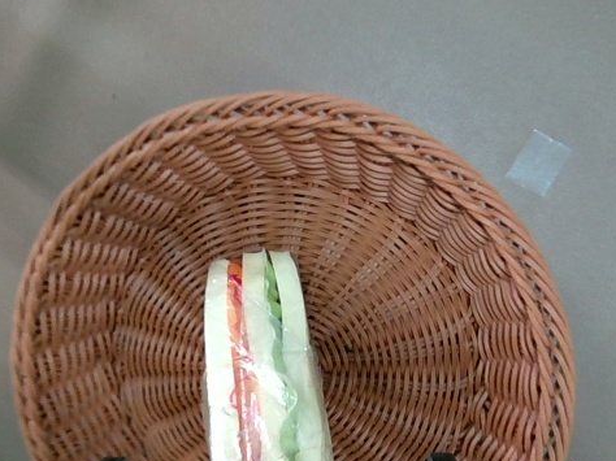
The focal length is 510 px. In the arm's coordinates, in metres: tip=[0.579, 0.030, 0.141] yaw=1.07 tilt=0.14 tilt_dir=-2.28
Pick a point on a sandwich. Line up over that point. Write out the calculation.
Sandwich: pixel (264, 421)
Where the gripper would land: (308, 367)
Offset right in the picture ≈ -0.016 m
Offset up in the picture ≈ -0.018 m
Picture right, in the arm's axes = (cos(yaw), sin(yaw)) = (cos(1.07), sin(1.07)) = (0.480, 0.877)
Picture up, in the arm's axes = (-sin(yaw), cos(yaw)) = (-0.877, 0.480)
Move = offset right × picture right + offset up × picture up = -0.016 × (0.480, 0.877) + (-0.018) × (-0.877, 0.480) = (0.008, -0.023) m
Target = tip + move = (0.579, 0.030) + (0.008, -0.023) = (0.587, 0.007) m
Distance to move = √(0.008² + (-0.023)²) = 0.024 m
Lined up already (within 0.02 m)? 0.024 ≥ 0.02, so no
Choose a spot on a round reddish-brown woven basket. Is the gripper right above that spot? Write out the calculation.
Round reddish-brown woven basket: pixel (439, 285)
Where the gripper would land: (308, 367)
Offset right in the picture ≈ 0.066 m
Offset up in the picture ≈ 0.030 m
Picture right, in the arm's axes = (cos(yaw), sin(yaw)) = (cos(1.07), sin(1.07)) = (0.480, 0.877)
Picture up, in the arm's axes = (-sin(yaw), cos(yaw)) = (-0.877, 0.480)
Move = offset right × picture right + offset up × picture up = 0.066 × (0.480, 0.877) + 0.030 × (-0.877, 0.480) = (0.005, 0.072) m
Target = tip + move = (0.579, 0.030) + (0.005, 0.072) = (0.584, 0.102) m
Distance to move = √(0.005² + 0.072²) = 0.072 m
Lined up (within 0.02 m)? 0.072 ≥ 0.02, so no
